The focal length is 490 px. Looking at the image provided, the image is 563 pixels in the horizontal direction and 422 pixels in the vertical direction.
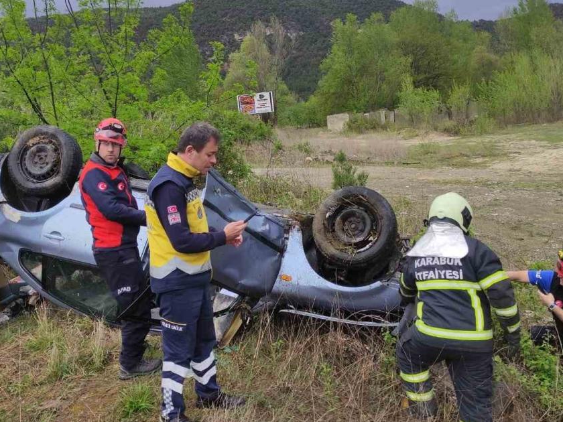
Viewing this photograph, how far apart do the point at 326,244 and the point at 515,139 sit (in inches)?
691

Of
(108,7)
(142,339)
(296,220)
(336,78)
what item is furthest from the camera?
(336,78)

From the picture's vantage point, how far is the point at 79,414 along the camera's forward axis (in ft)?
9.44

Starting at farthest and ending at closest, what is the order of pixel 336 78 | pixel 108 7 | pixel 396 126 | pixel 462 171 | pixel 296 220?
pixel 336 78, pixel 396 126, pixel 462 171, pixel 108 7, pixel 296 220

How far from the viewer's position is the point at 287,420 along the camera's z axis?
2.76 m

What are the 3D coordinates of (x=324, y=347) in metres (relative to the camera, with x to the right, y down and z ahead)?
(0.29, 0.92, 3.33)

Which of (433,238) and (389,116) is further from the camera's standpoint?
(389,116)

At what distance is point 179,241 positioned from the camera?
238cm

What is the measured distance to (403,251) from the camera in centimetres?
377

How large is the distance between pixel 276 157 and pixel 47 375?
9687mm

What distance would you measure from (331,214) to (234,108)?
11323 millimetres

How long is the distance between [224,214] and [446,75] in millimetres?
40013

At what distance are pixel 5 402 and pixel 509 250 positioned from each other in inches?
203

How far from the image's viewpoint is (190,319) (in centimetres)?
256

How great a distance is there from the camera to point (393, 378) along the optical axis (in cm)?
307

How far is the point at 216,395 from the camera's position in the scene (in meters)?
2.81

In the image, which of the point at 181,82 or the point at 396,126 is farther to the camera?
the point at 396,126

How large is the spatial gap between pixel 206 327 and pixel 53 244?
1659mm

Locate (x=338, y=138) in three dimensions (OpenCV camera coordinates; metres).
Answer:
(3.04, -3.84, 26.44)

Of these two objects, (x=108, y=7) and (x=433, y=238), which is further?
(x=108, y=7)

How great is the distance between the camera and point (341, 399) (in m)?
2.98

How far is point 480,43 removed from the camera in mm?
55482

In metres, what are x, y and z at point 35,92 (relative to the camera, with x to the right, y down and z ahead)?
(-2.74, -1.33, 5.40)
